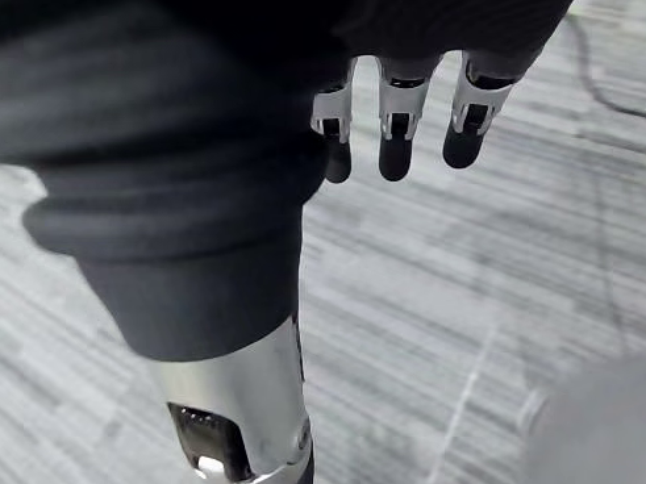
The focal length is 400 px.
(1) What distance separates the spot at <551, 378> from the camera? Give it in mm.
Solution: 498 millimetres
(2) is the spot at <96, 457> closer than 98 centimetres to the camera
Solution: yes
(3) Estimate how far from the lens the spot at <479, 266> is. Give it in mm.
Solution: 574 millimetres
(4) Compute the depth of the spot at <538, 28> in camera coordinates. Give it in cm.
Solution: 7.2 centimetres
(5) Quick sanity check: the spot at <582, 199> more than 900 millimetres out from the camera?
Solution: no
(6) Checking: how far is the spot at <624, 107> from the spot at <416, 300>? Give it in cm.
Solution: 42.9 centimetres
